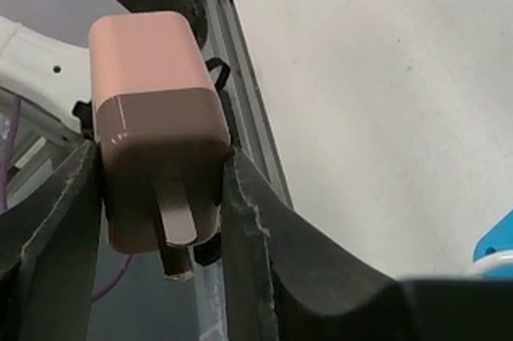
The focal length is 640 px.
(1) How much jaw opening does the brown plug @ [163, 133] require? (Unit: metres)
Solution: Around 0.026 metres, I'd say.
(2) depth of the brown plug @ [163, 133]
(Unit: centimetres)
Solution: It's roughly 12.7 centimetres from the lens.
